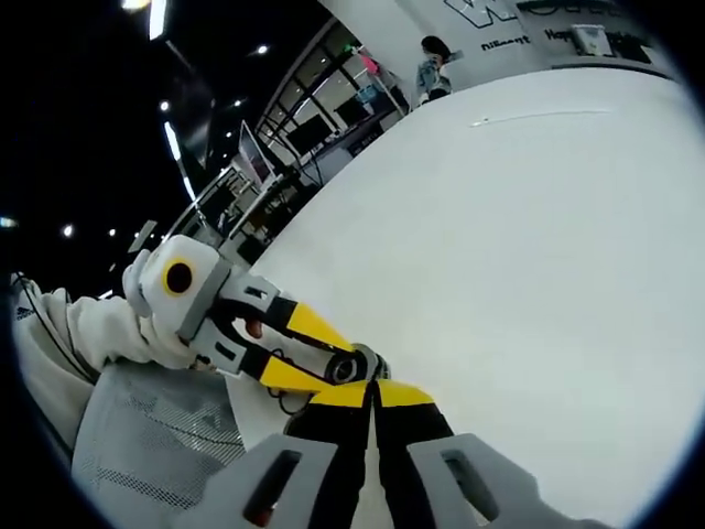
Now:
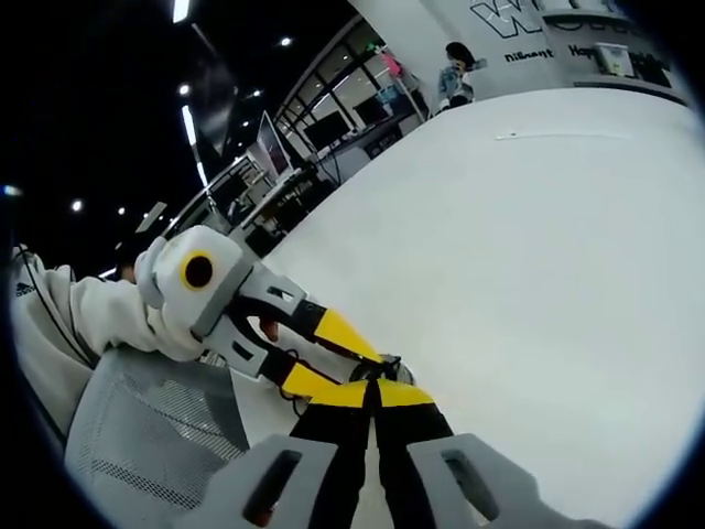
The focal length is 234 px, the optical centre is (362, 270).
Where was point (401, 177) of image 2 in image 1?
[379, 173]
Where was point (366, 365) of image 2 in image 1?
[339, 355]
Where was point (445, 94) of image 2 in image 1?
[424, 88]
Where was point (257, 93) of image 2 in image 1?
[238, 102]
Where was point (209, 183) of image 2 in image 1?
[198, 197]
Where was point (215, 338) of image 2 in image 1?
[199, 341]
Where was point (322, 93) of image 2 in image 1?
[302, 97]
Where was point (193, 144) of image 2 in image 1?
[178, 159]
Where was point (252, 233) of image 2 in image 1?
[244, 243]
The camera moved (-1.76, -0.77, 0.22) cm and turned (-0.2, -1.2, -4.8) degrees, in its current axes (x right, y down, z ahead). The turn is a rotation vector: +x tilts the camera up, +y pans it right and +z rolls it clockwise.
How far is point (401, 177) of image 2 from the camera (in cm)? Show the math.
Same point in image 1: (379, 173)
Lens distortion: small
With the camera's turn undone = (379, 173) rotated by (0.2, 1.2, 4.8) degrees = (392, 174)
Disparity in x = 392 - 401 = -9 px, too small to triangulate
Estimated depth ≈ 42.7 cm
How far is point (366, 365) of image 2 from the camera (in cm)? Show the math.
Same point in image 1: (339, 355)
Lens distortion: small
With the camera's turn undone = (339, 355) rotated by (0.2, 1.2, 4.8) degrees = (337, 352)
Disparity in x = 337 - 366 = -29 px
Pixels from centre = 337 - 362 = -25 px
Depth = (focal length × move right - pixels from centre × move ahead) / disparity = (234 × (-1.76) - (-25) × 0.22) / (-29) = (-411.84 - (-5.5)) / (-29) = -406.34 / (-29) = 14.0 cm
